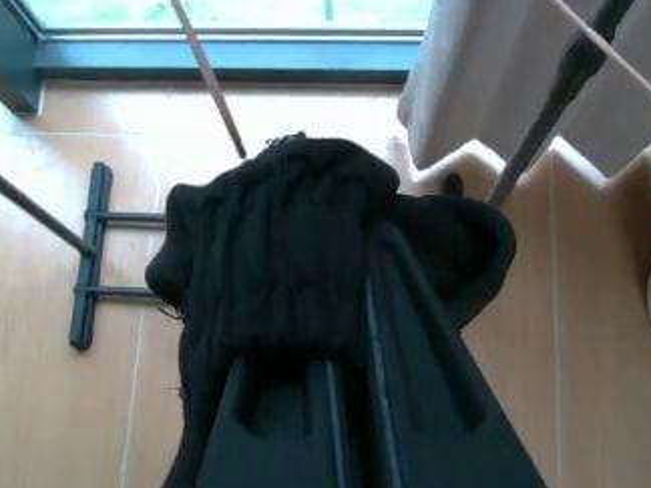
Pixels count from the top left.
distance camera to pixel 583,410	1192 millimetres
camera depth of pixel 129,480	1189 millimetres
true distance pixel 581,260 to pixel 15,225	1132 millimetres
pixel 15,225 z distance from camera	1325 millimetres
pixel 109,131 or pixel 557,466 nearer camera	pixel 557,466
pixel 581,260 depth (from camera)	1230 millimetres
measured depth of pixel 625,356	1200 millimetres
